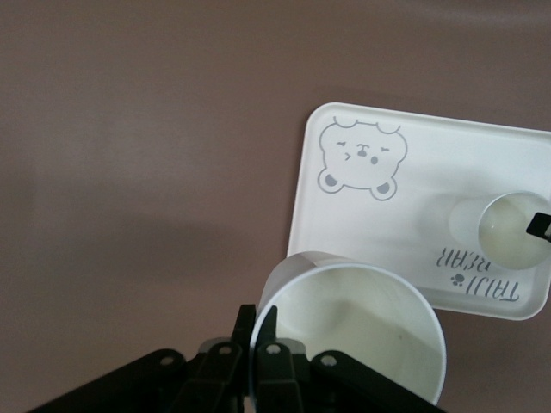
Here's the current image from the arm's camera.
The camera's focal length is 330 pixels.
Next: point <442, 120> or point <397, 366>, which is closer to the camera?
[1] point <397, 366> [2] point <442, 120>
[1] point <397, 366>

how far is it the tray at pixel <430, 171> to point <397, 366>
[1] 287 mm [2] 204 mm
[1] 287 mm

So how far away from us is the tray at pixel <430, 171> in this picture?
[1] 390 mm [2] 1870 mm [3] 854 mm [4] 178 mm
[1] 390 mm

